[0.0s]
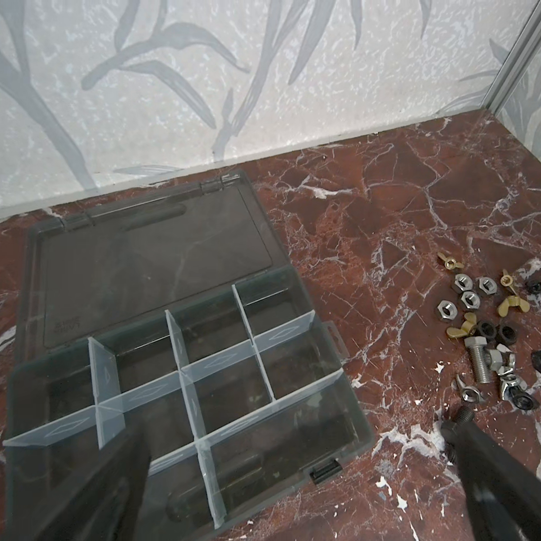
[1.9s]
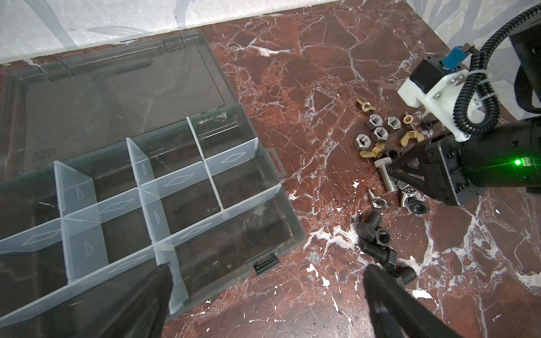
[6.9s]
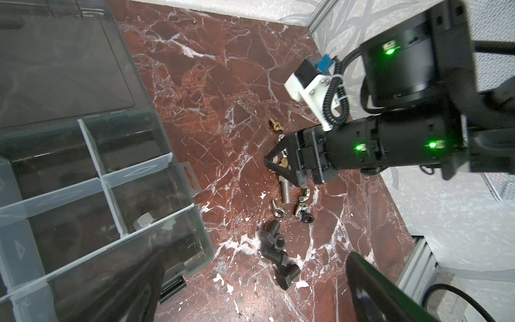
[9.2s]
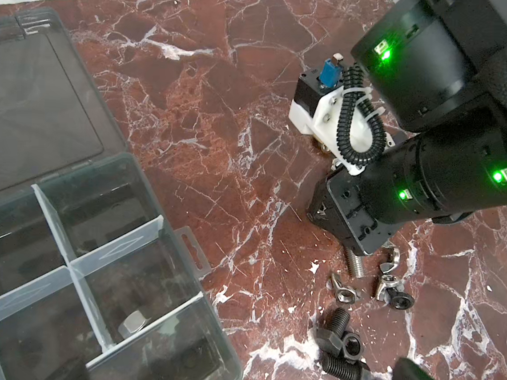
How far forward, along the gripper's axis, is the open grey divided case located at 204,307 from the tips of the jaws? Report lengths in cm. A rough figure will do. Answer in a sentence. The forward offset of the open grey divided case located at 204,307 from the gripper's fingertips along the gripper's axis is 12 cm.
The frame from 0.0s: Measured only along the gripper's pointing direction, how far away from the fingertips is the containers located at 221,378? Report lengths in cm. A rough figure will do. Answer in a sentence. The approach depth from the fingertips to the containers located at 221,378 is about 19 cm.
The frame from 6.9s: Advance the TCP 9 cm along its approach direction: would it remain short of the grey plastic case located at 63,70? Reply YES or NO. YES
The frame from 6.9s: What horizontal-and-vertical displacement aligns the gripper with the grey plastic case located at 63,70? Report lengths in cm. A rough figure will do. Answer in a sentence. Before approaching the grey plastic case located at 63,70, the arm must first move 26 cm to the left and 8 cm up.
